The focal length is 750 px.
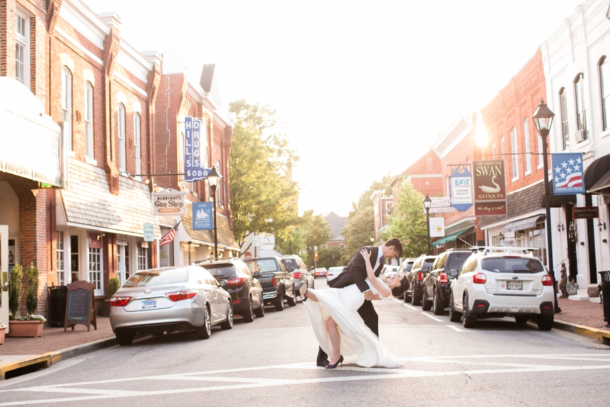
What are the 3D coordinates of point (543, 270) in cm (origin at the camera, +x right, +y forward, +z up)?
(488, 1537, -137)

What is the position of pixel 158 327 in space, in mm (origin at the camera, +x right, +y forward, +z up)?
(-2822, 14505, -2391)

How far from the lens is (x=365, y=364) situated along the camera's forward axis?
362 inches

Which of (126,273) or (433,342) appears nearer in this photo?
(433,342)

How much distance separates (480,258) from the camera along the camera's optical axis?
51.5ft

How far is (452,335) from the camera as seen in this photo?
13910 millimetres

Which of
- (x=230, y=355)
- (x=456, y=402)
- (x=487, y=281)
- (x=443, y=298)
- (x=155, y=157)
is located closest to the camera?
(x=456, y=402)

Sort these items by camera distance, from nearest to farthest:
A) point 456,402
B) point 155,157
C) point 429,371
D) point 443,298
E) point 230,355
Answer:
point 456,402
point 429,371
point 230,355
point 443,298
point 155,157

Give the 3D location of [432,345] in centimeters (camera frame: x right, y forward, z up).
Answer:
(205, 1205, -228)

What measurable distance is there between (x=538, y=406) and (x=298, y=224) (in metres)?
42.4

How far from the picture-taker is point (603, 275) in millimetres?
13773

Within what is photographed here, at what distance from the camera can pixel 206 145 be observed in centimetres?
4065

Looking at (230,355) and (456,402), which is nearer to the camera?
(456,402)

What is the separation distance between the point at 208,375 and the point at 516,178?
2558 cm

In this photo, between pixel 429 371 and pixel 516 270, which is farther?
pixel 516 270

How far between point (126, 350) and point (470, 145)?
33228 mm

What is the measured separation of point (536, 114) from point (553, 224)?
945 cm

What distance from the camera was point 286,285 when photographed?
25.4m

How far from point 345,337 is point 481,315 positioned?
269 inches

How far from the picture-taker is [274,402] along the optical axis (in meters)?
7.16

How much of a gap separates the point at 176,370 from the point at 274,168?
141ft

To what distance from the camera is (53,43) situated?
20.7m

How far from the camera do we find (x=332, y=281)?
967 centimetres
